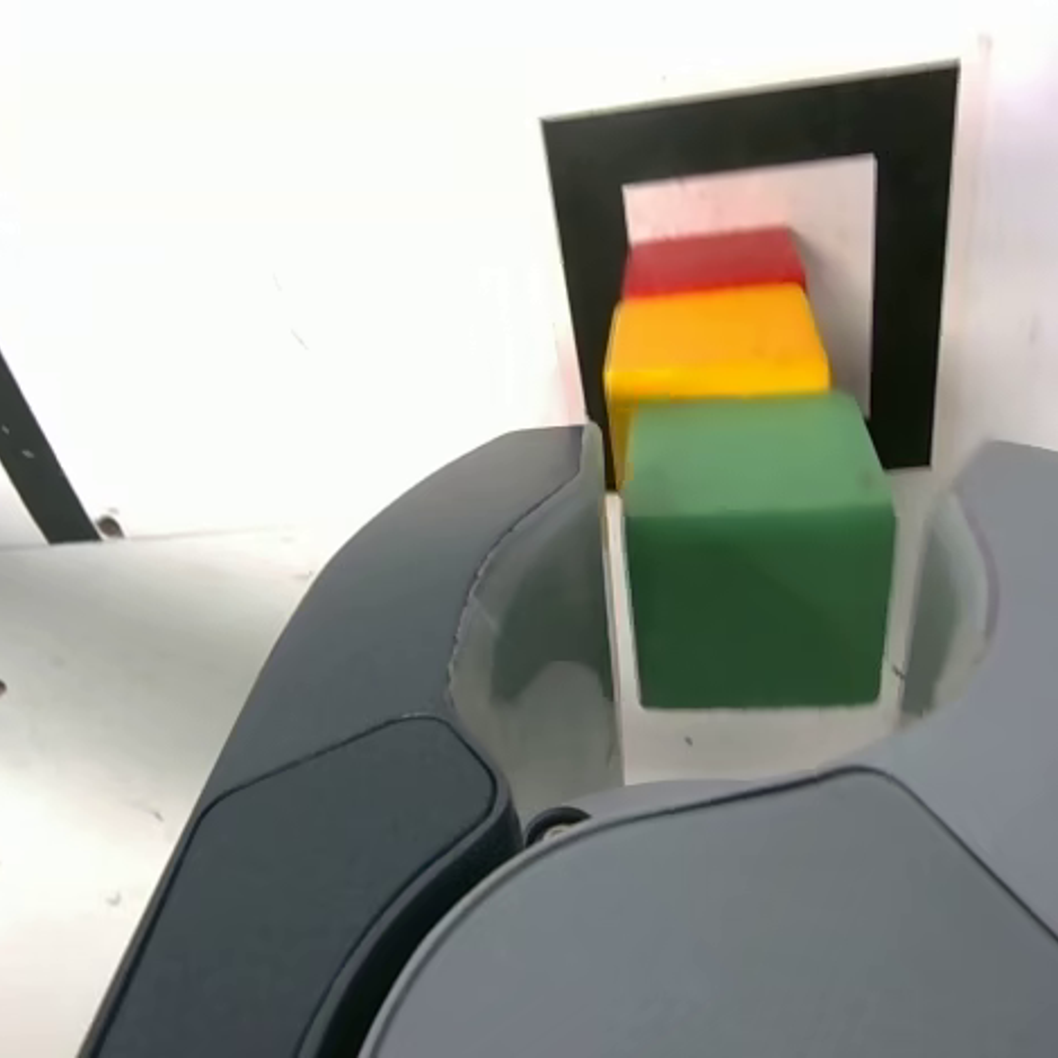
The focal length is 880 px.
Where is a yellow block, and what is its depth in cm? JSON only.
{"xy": [745, 341], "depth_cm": 16.9}
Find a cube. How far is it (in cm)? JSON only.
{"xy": [736, 258], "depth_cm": 20.6}
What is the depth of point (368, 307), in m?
0.241
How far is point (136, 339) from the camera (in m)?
0.252
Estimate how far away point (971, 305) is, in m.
0.228
